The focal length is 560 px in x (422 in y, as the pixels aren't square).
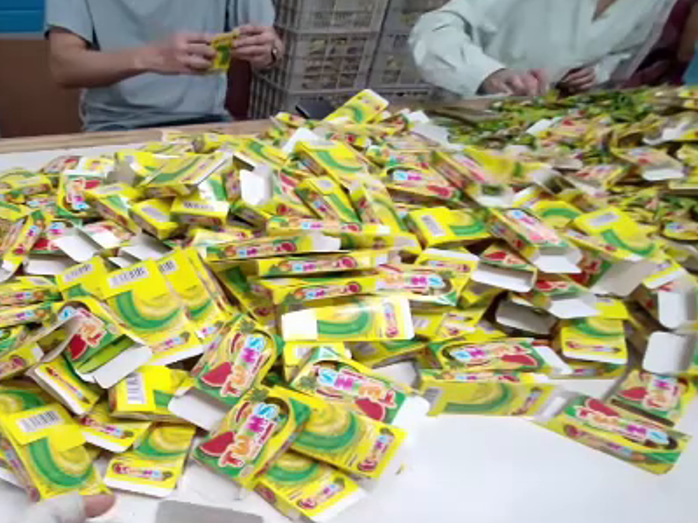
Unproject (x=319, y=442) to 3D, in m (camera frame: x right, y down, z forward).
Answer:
(-0.017, 0.179, 0.406)

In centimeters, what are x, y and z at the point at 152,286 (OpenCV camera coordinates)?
(-16.3, 2.4, 45.9)

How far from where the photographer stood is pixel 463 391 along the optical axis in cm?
52.0

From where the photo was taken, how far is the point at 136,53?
1.19 m

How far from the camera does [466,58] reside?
1362 millimetres

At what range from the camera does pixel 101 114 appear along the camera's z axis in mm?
1453

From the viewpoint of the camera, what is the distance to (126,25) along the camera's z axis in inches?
51.53

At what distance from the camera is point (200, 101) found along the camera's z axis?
1.47 m

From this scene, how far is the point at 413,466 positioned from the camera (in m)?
0.43

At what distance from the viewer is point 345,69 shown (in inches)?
118.12

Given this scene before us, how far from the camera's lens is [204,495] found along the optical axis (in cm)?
37.9
